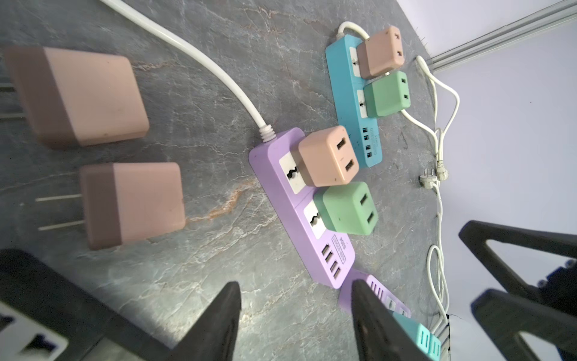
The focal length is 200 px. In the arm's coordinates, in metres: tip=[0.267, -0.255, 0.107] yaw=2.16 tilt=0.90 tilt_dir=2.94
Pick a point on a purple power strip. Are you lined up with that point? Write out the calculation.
Purple power strip: pixel (319, 257)
Where the gripper would land if it went straight down: (212, 256)
Error right in the image ≈ 0.091 m
Error up in the image ≈ -0.010 m
Image right, in the arm's axes = (cos(yaw), sin(yaw)) = (cos(2.16), sin(2.16)) = (-0.556, 0.831)
Image up, in the arm's axes = (-sin(yaw), cos(yaw)) = (-0.831, -0.556)
Move = error right * image right + error up * image up = 0.091 * (-0.556, 0.831) + (-0.010) * (-0.831, -0.556) = (-0.042, 0.081) m
Goal = tip + move = (0.267, -0.255) + (-0.042, 0.081) = (0.225, -0.174) m
Distance to move = sqrt((-0.042)^2 + 0.081^2) = 0.091 m
Lined up (within 0.02 m)? 0.091 >= 0.02, so no
